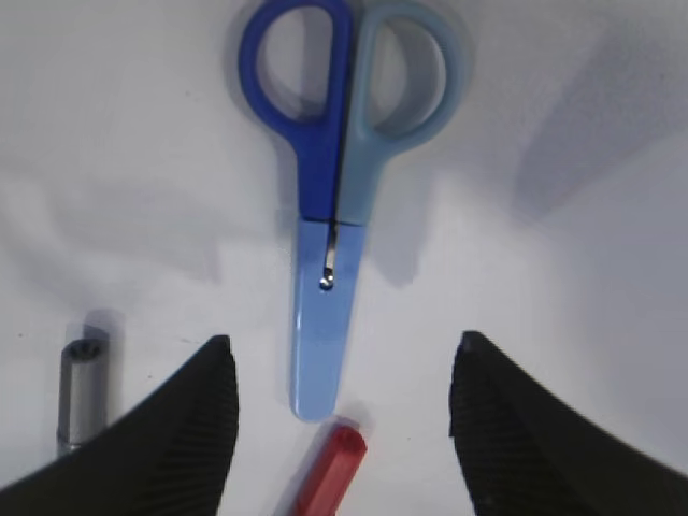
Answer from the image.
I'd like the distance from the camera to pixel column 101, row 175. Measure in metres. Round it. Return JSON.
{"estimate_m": 0.14}
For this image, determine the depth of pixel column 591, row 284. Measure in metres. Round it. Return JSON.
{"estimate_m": 0.15}
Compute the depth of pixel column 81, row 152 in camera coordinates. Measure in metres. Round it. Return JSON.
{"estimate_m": 0.14}
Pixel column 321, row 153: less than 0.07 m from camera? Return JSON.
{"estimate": false}
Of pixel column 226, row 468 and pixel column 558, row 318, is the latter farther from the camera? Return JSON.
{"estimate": true}
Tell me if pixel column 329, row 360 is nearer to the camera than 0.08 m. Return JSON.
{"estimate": false}
